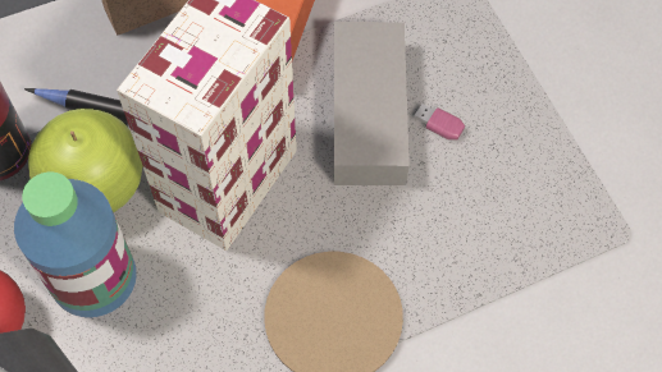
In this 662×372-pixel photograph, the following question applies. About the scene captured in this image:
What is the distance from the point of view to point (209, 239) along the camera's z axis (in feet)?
2.492

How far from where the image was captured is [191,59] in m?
0.627

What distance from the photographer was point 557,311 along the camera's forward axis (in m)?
0.744

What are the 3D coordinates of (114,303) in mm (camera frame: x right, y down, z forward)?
(-150, 82, 732)

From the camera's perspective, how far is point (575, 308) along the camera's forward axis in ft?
2.444

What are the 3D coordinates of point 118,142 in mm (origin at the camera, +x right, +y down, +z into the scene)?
(-146, -30, 727)

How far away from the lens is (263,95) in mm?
667

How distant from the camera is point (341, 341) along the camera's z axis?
0.727 meters

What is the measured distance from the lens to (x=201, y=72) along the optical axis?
0.623 m

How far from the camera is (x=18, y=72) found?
82.9 cm

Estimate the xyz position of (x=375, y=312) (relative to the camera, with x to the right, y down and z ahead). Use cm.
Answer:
(3.1, 8.9, 73.6)

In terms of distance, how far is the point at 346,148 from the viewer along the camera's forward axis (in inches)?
29.99

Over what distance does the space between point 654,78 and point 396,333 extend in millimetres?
298
